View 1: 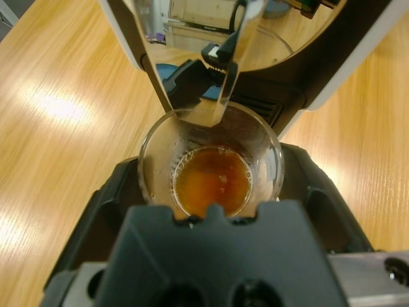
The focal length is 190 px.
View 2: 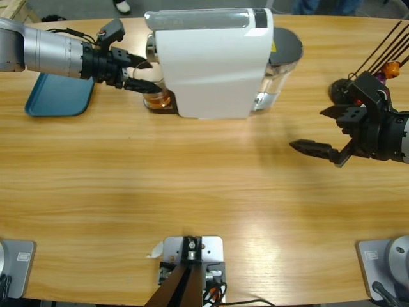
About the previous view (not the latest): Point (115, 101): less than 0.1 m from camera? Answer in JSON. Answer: {"estimate": false}
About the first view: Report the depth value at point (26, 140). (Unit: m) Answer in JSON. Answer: {"estimate_m": 0.217}
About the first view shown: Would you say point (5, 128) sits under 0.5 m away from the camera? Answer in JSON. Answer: {"estimate": true}
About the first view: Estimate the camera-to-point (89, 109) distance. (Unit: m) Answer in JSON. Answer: {"estimate_m": 0.228}
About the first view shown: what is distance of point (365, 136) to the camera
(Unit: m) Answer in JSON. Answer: {"estimate_m": 0.214}
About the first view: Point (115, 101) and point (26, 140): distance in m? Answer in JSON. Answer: {"estimate_m": 0.110}
